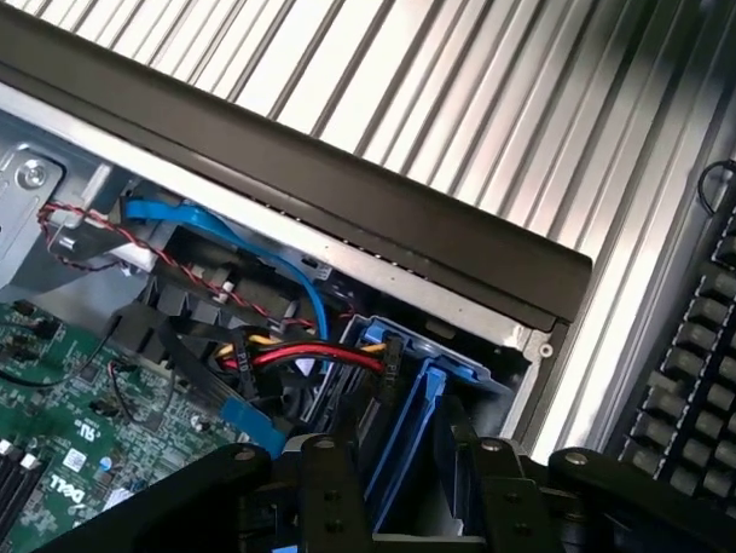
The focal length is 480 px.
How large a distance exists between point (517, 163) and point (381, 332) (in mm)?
247

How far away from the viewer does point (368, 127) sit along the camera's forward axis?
38.7cm

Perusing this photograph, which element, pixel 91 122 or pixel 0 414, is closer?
pixel 91 122

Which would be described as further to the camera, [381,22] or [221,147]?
[381,22]

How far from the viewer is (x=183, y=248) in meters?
0.26

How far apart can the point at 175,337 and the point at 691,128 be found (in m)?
0.41

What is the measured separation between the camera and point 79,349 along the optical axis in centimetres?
33.3

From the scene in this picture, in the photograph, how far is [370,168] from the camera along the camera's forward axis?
0.634 ft

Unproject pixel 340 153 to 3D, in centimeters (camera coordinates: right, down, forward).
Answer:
(-1.2, -5.1, 19.7)

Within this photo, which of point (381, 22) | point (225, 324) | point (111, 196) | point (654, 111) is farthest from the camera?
point (381, 22)

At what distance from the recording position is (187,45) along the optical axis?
16.15 inches

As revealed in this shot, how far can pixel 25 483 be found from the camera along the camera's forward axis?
0.31 m

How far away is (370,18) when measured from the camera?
411 mm

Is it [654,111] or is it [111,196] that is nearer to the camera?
[111,196]

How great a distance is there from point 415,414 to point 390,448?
0.063ft

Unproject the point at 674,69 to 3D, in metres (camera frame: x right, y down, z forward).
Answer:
(0.249, -0.168, 0.387)

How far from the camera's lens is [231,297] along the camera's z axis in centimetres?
23.2

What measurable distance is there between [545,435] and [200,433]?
23.8 centimetres

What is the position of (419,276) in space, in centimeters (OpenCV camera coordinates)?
(2.0, 0.0, 18.2)

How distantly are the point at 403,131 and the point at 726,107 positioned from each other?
0.26 metres

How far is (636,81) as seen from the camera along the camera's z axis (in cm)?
38.6

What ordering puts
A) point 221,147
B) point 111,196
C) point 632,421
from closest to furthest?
point 221,147 < point 111,196 < point 632,421

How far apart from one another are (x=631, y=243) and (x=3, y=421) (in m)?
0.47
